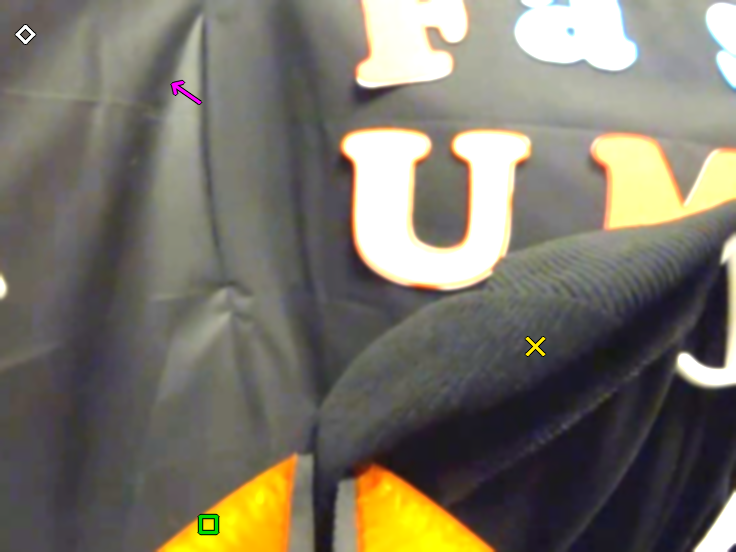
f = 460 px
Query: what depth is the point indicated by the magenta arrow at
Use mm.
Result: About 728 mm
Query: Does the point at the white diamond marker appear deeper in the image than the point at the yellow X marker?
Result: Yes
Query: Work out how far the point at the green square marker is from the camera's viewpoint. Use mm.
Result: About 91 mm
